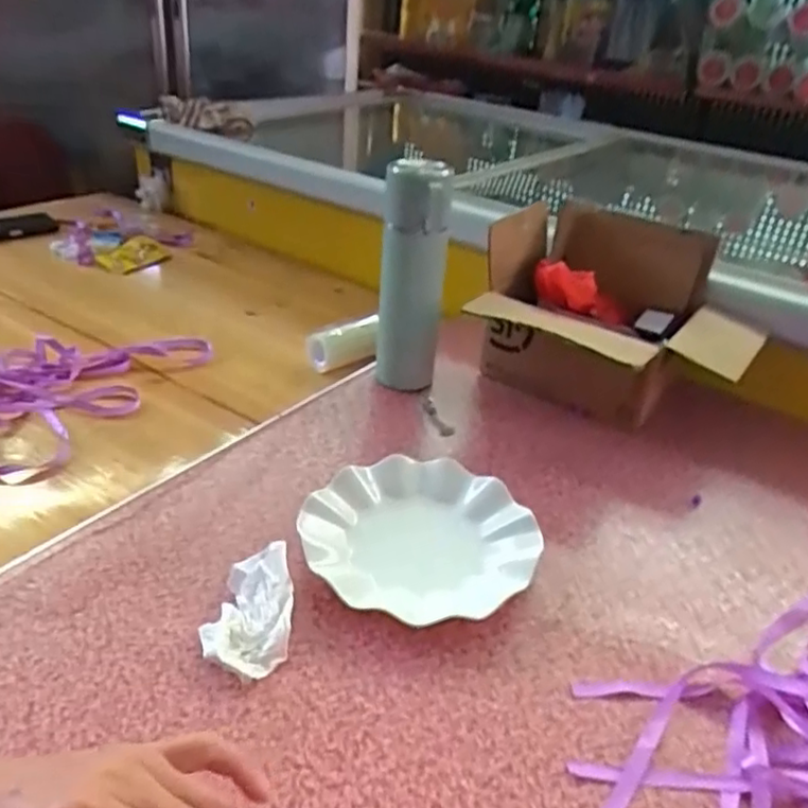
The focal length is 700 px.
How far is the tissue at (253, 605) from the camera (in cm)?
49.7
